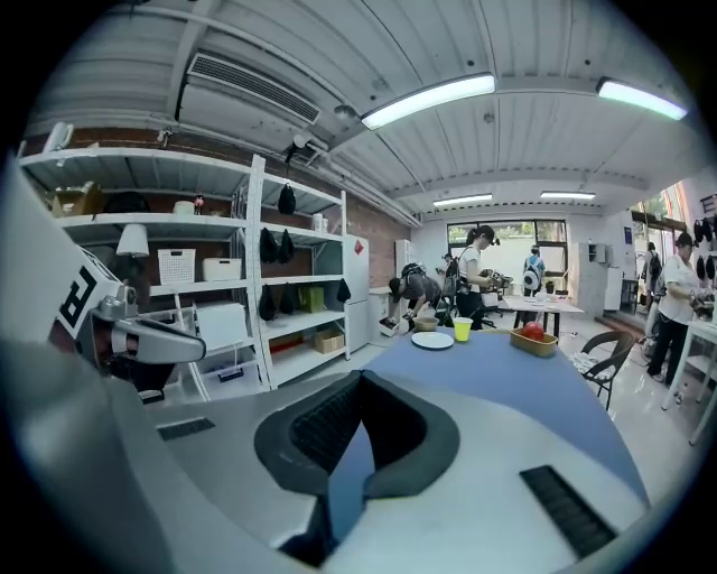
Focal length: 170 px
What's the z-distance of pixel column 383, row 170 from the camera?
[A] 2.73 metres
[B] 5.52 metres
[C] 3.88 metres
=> A
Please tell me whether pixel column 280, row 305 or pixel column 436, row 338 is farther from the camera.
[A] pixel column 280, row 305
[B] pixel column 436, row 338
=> A
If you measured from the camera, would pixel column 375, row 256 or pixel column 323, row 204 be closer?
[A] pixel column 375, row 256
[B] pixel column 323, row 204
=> B
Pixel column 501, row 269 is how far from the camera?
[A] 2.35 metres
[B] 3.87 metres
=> B
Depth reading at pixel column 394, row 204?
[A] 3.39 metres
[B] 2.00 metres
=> A
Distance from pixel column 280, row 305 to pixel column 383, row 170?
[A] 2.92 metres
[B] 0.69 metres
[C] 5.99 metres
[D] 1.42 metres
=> A
